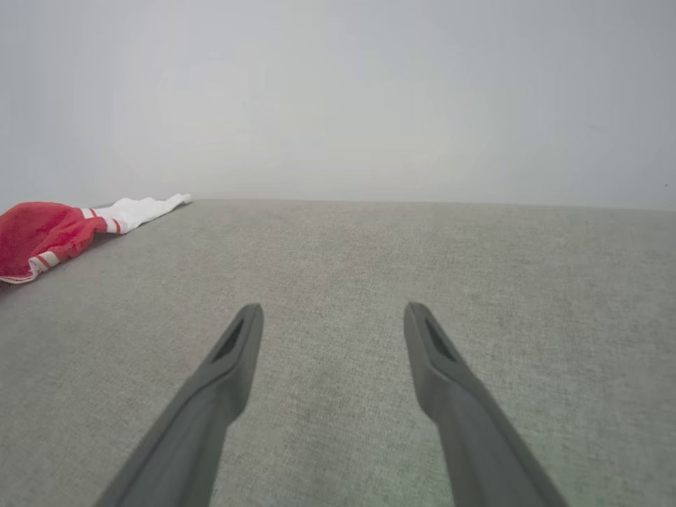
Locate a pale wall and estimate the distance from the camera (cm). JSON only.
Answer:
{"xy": [325, 105], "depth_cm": 44.7}

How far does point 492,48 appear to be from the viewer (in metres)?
0.36

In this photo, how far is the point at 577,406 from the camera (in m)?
0.14

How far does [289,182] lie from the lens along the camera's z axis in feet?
1.76

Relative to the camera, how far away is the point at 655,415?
13.7 cm

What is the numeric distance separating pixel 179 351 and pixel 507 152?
405 millimetres

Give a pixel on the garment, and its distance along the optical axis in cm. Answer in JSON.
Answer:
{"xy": [16, 233], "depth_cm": 32.3}

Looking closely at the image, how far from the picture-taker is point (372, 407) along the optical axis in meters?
0.16

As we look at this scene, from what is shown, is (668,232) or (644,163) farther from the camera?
(644,163)

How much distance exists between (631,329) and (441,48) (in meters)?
0.33

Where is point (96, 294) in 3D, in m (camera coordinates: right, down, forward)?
(-0.210, 0.036, 0.290)

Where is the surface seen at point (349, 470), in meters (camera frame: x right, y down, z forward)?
(0.005, 0.088, 0.140)

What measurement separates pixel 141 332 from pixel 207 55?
384mm

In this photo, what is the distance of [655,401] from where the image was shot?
0.14 metres

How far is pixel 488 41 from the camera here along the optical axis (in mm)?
359

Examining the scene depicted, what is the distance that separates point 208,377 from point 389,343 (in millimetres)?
126

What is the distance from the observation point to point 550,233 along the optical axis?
25.2 centimetres

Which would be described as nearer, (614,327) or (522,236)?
(614,327)

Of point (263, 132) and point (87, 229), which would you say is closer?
point (87, 229)
